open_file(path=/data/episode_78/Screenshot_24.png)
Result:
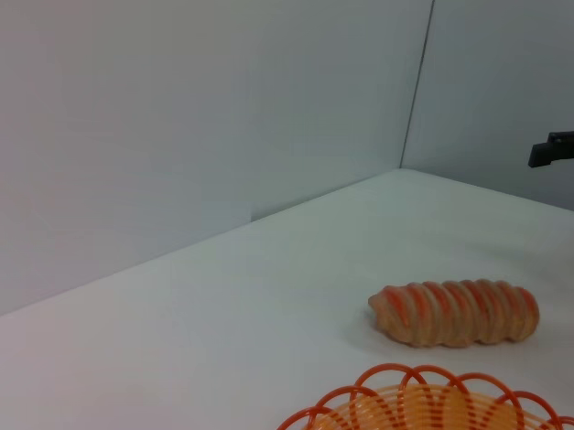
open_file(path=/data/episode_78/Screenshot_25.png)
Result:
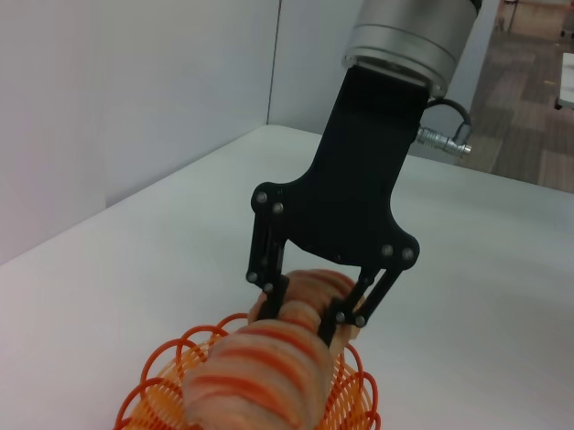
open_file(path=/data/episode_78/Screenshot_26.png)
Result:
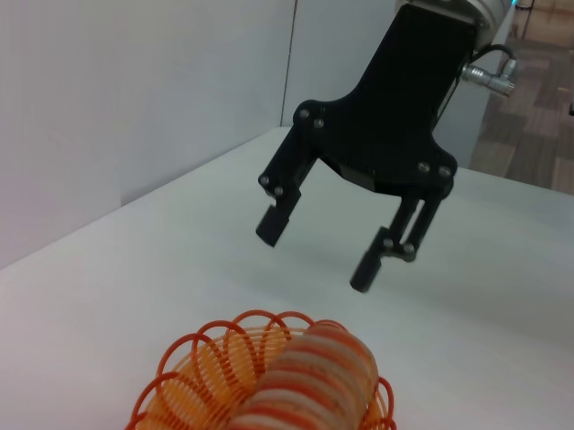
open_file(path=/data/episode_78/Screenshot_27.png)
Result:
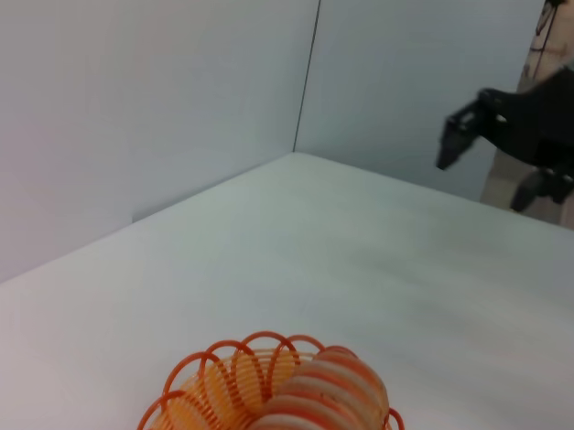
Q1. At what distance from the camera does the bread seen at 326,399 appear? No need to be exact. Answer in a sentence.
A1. The bread seen at 326,399 sits about 294 mm away.

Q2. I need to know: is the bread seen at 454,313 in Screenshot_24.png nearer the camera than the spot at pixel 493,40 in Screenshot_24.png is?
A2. yes

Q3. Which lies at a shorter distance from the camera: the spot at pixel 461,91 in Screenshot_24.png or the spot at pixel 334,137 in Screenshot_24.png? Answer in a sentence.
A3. The spot at pixel 334,137 in Screenshot_24.png is the nearer one.

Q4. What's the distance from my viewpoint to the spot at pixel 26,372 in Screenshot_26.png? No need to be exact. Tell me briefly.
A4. Close to 362 mm.

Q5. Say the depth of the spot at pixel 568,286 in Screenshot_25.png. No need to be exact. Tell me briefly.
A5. Roughly 536 mm from the viewpoint.

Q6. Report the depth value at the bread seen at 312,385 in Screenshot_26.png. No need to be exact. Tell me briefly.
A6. Roughly 292 mm.

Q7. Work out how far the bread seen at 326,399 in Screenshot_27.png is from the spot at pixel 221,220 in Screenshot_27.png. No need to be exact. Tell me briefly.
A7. Close to 353 mm.

